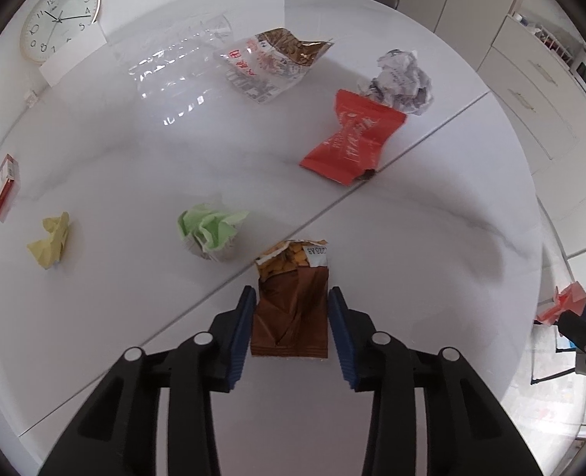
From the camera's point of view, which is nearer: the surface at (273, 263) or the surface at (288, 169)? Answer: the surface at (273, 263)
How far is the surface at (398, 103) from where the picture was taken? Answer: ~149 mm
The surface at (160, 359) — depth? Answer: ~71 mm
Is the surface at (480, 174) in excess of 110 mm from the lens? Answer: yes
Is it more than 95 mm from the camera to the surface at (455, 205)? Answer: yes
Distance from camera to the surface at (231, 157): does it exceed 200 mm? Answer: no
